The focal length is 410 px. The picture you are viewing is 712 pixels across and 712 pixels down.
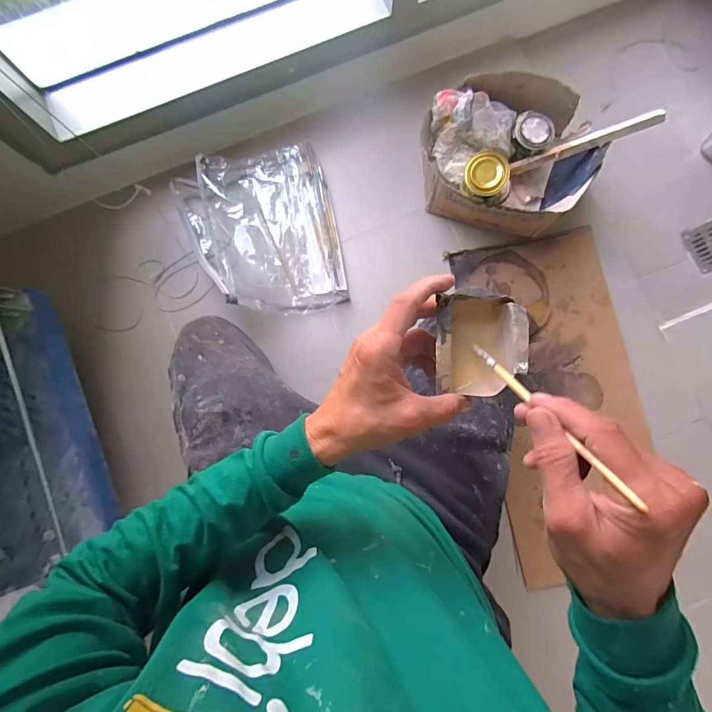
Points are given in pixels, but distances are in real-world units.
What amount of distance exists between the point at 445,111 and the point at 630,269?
0.491 m

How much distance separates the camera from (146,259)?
0.830 meters

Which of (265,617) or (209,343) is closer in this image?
(265,617)

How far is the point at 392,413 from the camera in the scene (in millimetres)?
292

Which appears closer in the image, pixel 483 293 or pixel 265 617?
pixel 265 617

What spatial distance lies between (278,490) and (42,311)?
62.0 cm

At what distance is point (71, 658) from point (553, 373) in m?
0.806

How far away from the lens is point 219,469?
1.084ft

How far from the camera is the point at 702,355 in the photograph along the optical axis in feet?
2.708

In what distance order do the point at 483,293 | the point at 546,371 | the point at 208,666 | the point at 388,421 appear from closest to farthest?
the point at 208,666, the point at 388,421, the point at 483,293, the point at 546,371

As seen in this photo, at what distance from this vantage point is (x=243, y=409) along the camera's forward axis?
0.564 m

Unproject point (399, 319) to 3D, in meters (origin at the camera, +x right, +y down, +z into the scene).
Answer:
(0.031, -0.027, 0.299)

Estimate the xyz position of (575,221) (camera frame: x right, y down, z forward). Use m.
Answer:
(0.455, -0.278, 0.854)

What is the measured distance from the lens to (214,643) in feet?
0.792

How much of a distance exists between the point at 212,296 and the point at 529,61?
2.859 feet

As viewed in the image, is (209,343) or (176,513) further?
(209,343)

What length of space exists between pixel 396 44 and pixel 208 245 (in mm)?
512

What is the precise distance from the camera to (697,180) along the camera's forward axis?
898mm

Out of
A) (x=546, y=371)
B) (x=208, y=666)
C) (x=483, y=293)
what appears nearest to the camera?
(x=208, y=666)

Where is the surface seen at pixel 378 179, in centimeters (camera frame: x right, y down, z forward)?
(4.8, -38.6, 89.9)

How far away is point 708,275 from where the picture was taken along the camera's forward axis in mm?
873

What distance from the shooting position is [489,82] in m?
0.775

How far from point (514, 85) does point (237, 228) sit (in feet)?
1.939
